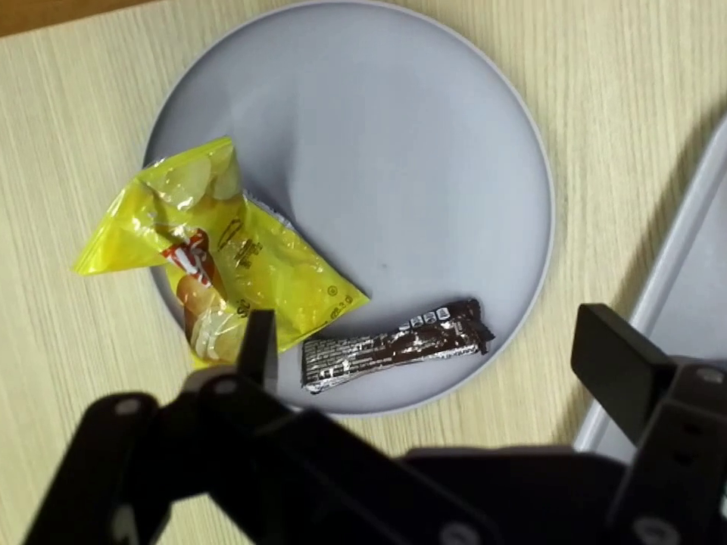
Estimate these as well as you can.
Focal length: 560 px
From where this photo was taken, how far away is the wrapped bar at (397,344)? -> 37.0 cm
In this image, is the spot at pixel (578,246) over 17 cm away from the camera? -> Yes
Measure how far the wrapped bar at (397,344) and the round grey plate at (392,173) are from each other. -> 11.1 cm
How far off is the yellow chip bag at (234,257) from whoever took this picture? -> 33.5 cm
